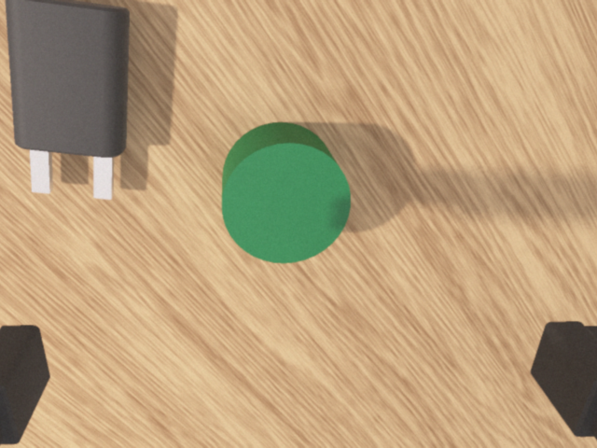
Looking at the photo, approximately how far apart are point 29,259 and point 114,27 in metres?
0.10

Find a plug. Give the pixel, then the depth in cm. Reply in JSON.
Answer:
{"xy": [69, 84], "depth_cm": 15.9}

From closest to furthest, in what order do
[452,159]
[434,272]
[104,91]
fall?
[104,91]
[452,159]
[434,272]

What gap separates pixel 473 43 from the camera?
0.622 ft

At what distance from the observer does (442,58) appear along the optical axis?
0.624ft

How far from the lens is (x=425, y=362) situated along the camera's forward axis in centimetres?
24.9

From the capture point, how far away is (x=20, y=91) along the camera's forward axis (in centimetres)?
15.8

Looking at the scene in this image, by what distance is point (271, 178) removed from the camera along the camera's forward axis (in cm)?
16.9

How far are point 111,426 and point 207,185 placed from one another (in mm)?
134

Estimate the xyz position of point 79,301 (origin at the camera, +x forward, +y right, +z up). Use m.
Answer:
(0.212, -0.094, -0.033)

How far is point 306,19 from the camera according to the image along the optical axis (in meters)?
0.18

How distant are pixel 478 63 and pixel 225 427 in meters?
0.20

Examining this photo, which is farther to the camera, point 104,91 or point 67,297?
point 67,297

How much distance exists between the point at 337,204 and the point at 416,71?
0.06 metres

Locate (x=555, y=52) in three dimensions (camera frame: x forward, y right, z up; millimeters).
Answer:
(195, 94, 63)

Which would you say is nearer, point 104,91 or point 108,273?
point 104,91

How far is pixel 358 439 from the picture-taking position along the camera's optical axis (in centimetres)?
26.6

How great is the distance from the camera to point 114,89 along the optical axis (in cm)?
16.2

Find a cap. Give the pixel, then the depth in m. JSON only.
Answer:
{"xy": [284, 193], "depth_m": 0.172}
